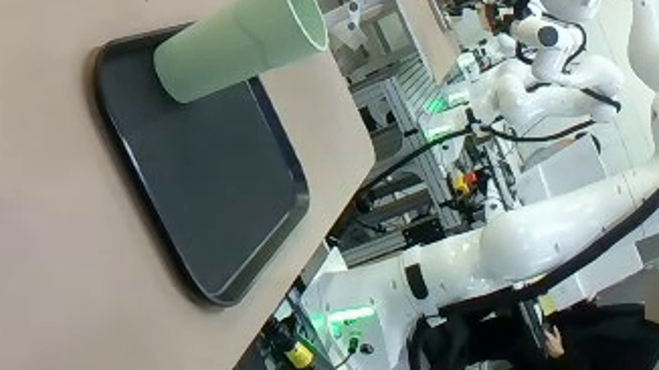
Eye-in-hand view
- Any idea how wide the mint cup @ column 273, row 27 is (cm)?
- 6.8 cm
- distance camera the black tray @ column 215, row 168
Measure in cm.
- 74.2 cm
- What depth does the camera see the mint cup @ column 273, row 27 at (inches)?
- 25.4 in
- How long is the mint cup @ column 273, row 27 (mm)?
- 170 mm
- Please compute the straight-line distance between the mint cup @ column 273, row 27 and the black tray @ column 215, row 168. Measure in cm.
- 17.4 cm
